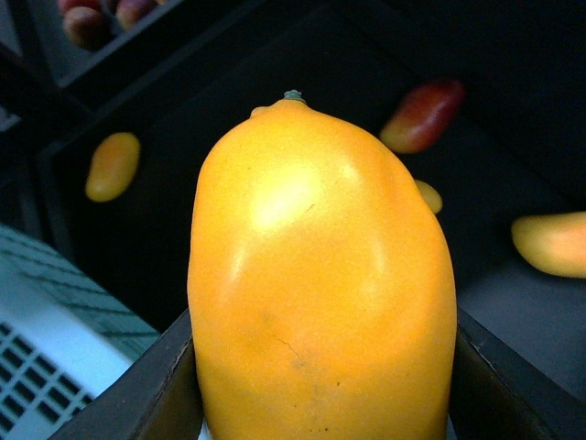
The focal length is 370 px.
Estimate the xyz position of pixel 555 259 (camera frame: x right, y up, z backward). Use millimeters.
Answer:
(256, -35, -353)

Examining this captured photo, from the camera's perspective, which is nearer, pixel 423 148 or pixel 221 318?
pixel 221 318

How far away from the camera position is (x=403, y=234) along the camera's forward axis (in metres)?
0.07

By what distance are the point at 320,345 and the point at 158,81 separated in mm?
616

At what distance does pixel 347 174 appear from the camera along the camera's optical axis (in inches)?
2.72

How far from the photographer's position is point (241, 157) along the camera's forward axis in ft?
0.24

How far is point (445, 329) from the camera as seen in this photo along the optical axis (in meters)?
0.07

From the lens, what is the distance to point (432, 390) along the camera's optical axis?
68 mm

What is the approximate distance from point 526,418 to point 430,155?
0.49 m

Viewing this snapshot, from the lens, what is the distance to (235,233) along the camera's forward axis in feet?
0.22

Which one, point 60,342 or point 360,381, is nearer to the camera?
point 360,381

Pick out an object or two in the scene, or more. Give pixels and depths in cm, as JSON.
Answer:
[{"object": "mango", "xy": [320, 276], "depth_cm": 6.5}]

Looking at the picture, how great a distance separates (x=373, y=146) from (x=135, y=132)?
24.63 inches

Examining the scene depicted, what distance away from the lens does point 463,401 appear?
0.257 feet

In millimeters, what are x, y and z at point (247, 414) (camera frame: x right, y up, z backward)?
(-8, -35, -66)

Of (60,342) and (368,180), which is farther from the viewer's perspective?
(60,342)

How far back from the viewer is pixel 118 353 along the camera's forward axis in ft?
0.50

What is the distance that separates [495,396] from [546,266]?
36.4 centimetres
